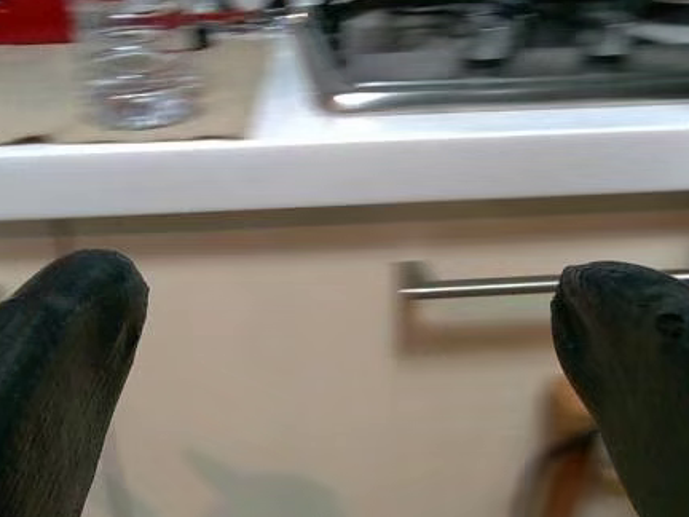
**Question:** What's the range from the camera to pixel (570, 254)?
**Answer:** 371 millimeters

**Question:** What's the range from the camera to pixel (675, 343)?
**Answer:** 76 millimeters

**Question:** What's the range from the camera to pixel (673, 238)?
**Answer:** 372 millimeters

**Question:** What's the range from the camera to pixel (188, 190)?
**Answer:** 321 millimeters

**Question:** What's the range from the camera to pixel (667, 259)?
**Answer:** 378 millimeters

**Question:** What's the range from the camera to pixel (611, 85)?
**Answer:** 373 millimeters

